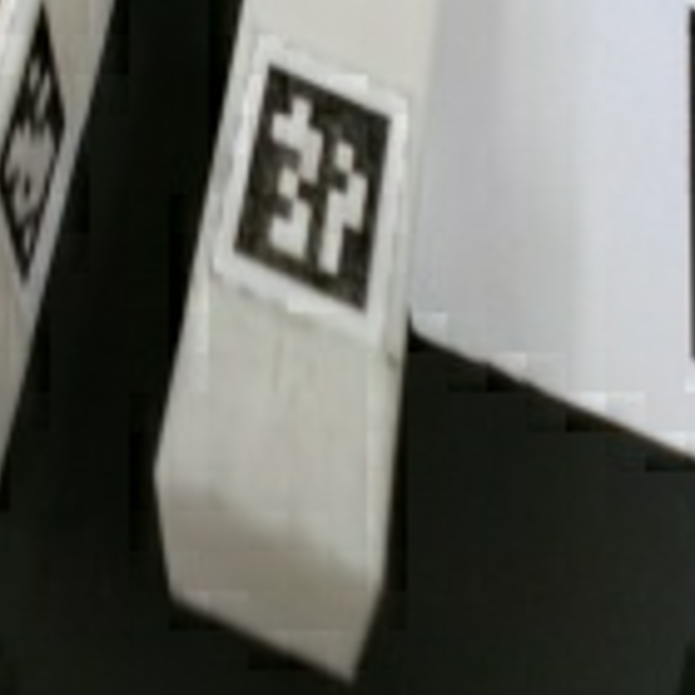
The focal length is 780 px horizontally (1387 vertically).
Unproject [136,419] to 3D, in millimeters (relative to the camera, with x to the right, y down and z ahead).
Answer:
(-36, 7, 133)

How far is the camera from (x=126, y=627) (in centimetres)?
12.4

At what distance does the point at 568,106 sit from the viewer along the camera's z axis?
162mm

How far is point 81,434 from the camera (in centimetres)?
13.1

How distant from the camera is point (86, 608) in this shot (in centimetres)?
12.4

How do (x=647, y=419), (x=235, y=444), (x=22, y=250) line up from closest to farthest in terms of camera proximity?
(x=235, y=444)
(x=22, y=250)
(x=647, y=419)

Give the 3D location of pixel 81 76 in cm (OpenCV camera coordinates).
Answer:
(-4.9, -2.8, 14.1)

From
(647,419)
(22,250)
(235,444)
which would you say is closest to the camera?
(235,444)

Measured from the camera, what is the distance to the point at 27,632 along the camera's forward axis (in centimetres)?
12.2

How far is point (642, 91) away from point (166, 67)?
9.8 centimetres

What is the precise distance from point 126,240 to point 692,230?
109mm

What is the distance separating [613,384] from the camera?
14.7 cm

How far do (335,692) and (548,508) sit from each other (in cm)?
4.2

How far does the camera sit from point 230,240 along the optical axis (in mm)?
111

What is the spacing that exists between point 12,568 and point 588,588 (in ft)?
0.313

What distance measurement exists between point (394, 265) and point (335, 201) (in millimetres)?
10

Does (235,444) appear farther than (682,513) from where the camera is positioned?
No

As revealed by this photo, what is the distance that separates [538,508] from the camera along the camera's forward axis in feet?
0.457

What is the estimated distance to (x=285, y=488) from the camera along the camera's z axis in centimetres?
10.3

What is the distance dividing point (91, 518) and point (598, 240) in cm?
9.8

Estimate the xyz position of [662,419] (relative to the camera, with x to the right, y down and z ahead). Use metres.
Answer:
(0.057, 0.007, 0.147)

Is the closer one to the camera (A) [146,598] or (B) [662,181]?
(A) [146,598]

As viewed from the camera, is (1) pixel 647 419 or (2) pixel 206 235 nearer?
(2) pixel 206 235
